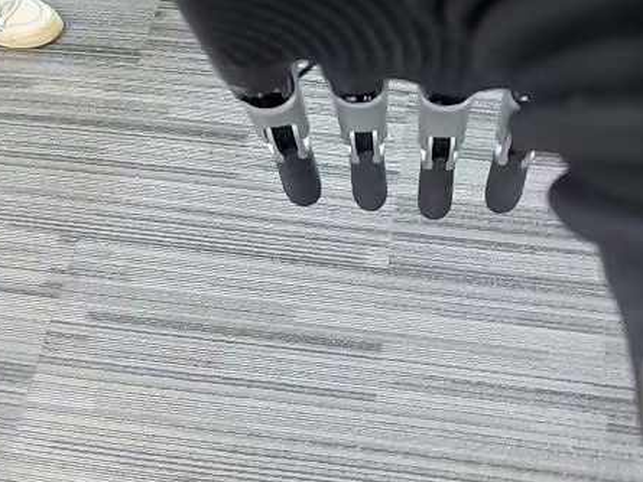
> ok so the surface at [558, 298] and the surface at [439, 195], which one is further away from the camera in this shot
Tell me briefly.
The surface at [558, 298], it's more distant.
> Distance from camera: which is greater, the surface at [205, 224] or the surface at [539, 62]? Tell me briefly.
I think the surface at [205, 224].
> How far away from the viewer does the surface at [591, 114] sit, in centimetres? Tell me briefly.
I'd say 6.1 cm.
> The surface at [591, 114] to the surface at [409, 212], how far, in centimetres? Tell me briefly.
57.2 cm or so.
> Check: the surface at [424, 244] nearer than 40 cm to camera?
no
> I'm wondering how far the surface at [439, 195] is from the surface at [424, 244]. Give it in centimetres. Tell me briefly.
The distance is about 43.4 cm.
